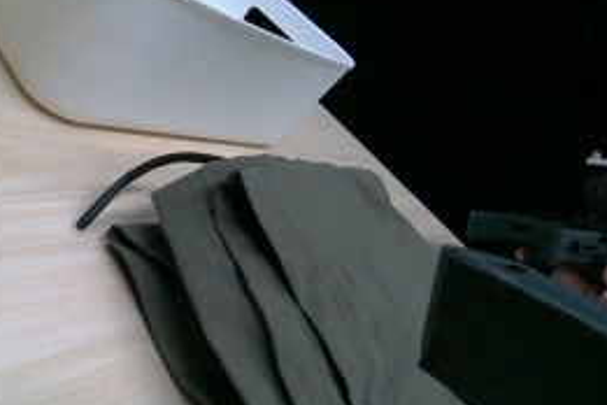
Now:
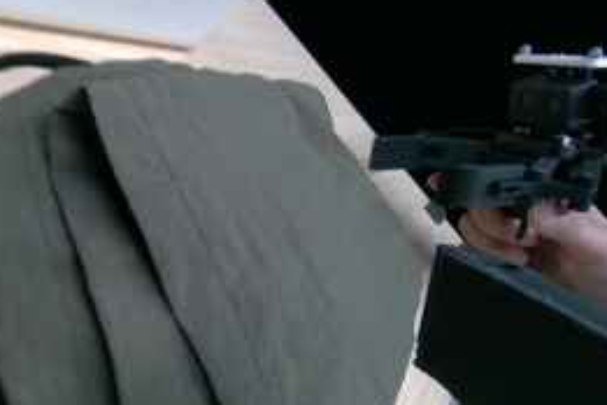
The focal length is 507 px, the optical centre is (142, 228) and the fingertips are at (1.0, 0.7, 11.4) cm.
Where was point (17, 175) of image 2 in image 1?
[196, 224]
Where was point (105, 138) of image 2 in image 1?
[251, 200]
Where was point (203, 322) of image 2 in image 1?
[317, 310]
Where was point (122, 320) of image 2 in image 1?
[269, 306]
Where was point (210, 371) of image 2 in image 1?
[325, 339]
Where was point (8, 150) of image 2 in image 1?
[188, 210]
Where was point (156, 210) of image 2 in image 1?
[283, 242]
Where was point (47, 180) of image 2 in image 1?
[214, 227]
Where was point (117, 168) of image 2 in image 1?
[259, 217]
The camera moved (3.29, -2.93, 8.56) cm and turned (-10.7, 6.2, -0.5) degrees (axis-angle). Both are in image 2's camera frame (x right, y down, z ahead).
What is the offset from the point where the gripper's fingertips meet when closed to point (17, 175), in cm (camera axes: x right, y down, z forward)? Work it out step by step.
Match in image 1: (196, 224)
Lens distortion: small
Corrected for the turn = (196, 224) rotated by (10.7, -6.2, 0.5) degrees = (142, 129)
Shift in x = 142 - 17 = 125 px
Pixels from centre = 142 - 142 = 0 px
Depth = (focal length * move right - pixels from centre * move ahead) / shift = (507 * 3.29 - 0 * 8.56) / 125 = (1668.03 - 0) / 125 = 1668.03 / 125 = 13.3 cm
Right of the camera = (x - centre x) * depth / focal length = (17 - 142) * 13.3 / 507 = -3.3 cm
Down from the camera = (y - centre y) * depth / focal length = (175 - 228) * 13.3 / 507 = -1.4 cm
From the fingertips = (right, down, depth) - fingertips = (-3.3, -1.4, 13.3) - (1.0, 0.7, 11.4) = (-4.3, -2.1, 1.9) cm
Between the fingers? no
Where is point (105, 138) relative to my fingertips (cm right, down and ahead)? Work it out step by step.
Match in image 1: (251, 200)
Lens distortion: small
Corrected for the turn = (251, 200) rotated by (10.7, -6.2, 0.5) degrees = (197, 105)
Shift in x = 197 - 105 = 92 px
Pixels from centre = 197 - 142 = 55 px
Depth = (focal length * move right - pixels from centre * move ahead) / shift = (507 * 3.29 - 55 * 8.56) / 92 = (1668.03 - 470.8) / 92 = 1197.23 / 92 = 13.0 cm
Right of the camera = (x - centre x) * depth / focal length = (105 - 142) * 13.0 / 507 = -0.9 cm
Down from the camera = (y - centre y) * depth / focal length = (138 - 228) * 13.0 / 507 = -2.3 cm
From the fingertips = (right, down, depth) - fingertips = (-0.9, -2.3, 13.0) - (1.0, 0.7, 11.4) = (-1.9, -3.0, 1.6) cm
Between the fingers? no
